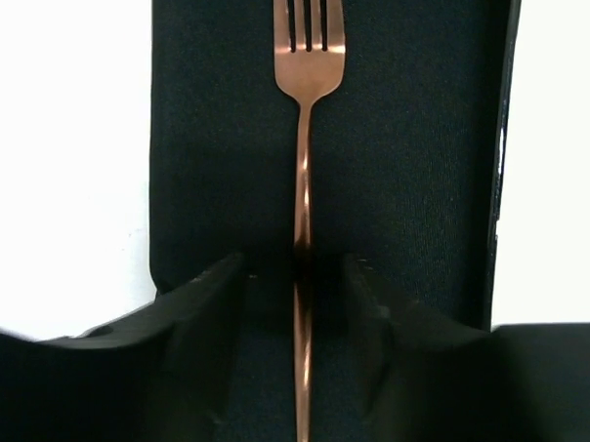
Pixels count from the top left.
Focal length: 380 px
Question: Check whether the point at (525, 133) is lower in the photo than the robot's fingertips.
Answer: No.

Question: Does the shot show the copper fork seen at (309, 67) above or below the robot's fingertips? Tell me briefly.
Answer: In the shot, the copper fork seen at (309, 67) is above the robot's fingertips.

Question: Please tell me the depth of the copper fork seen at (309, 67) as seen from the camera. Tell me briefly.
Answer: About 5.2 inches from the camera.

